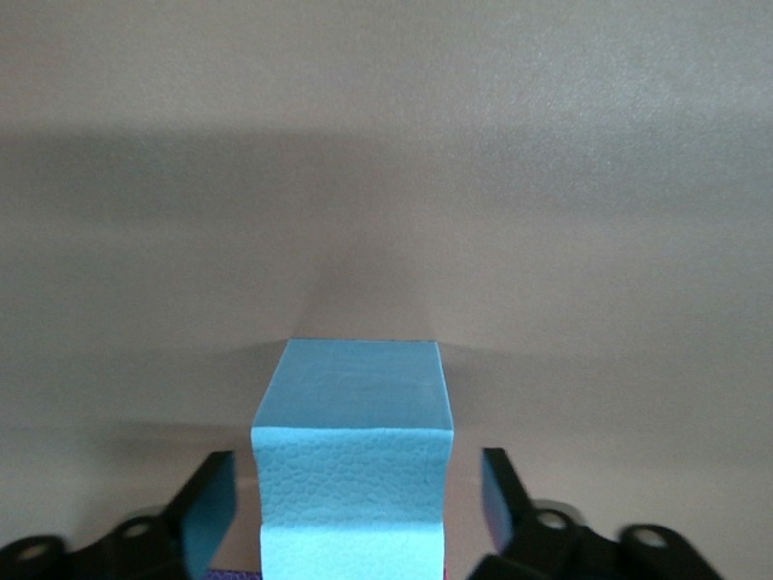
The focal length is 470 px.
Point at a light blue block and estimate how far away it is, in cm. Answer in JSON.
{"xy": [353, 428], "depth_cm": 13.1}
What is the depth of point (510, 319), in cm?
18.6
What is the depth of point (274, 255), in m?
0.179
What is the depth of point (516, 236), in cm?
17.6
